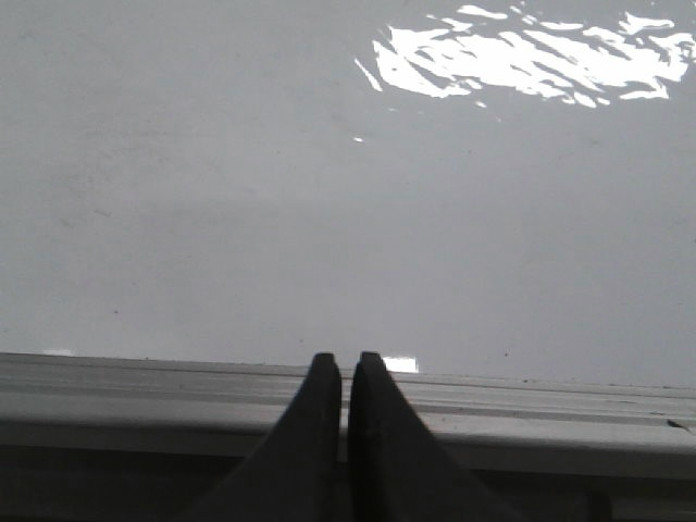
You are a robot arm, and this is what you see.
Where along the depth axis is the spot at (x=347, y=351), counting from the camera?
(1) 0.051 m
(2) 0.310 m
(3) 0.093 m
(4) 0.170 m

(4) 0.170 m

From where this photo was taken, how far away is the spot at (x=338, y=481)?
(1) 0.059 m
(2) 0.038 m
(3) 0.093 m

(3) 0.093 m

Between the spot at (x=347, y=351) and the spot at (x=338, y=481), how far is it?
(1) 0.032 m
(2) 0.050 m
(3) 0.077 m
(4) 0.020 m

(3) 0.077 m

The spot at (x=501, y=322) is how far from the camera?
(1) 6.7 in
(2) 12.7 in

(1) 6.7 in

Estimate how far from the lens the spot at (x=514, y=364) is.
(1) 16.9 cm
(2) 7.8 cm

(1) 16.9 cm

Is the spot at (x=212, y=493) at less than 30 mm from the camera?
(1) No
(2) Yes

(1) No

